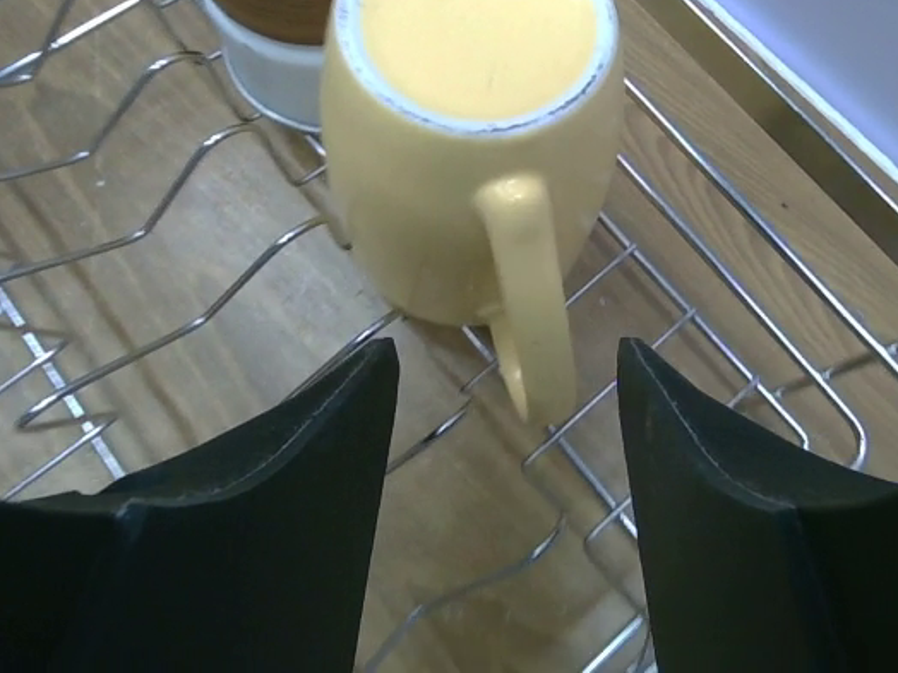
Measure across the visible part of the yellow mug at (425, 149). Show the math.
Physical span ≈ 6.6 cm
Opposite edges: (322, 132), (609, 181)
Span in pixels = √((609 - 322)² + (181 - 132)²) = 291 px
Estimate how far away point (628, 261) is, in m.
0.261
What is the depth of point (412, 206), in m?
0.145
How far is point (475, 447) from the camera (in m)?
0.237
